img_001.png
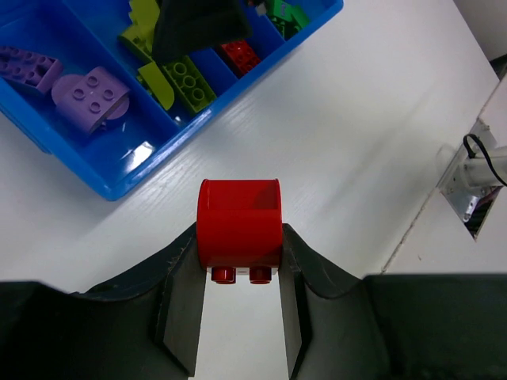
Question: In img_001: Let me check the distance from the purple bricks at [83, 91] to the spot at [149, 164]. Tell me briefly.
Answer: Around 8.9 cm, point to point.

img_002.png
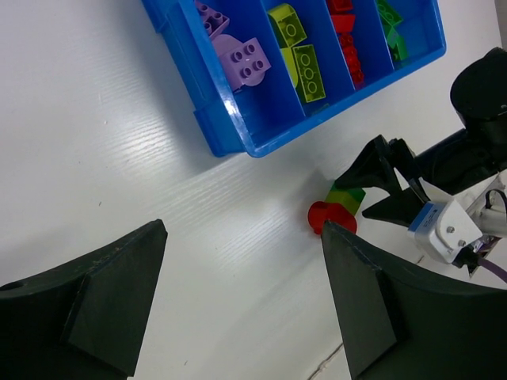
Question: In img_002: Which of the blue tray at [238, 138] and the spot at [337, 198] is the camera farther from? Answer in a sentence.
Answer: The spot at [337, 198] is deeper.

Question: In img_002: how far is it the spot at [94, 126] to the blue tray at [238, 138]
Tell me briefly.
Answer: 13.0 cm

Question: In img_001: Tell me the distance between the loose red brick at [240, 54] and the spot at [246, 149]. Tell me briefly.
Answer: Looks like 11.3 cm.

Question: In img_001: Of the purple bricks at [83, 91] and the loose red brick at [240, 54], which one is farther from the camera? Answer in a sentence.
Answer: The loose red brick is deeper.

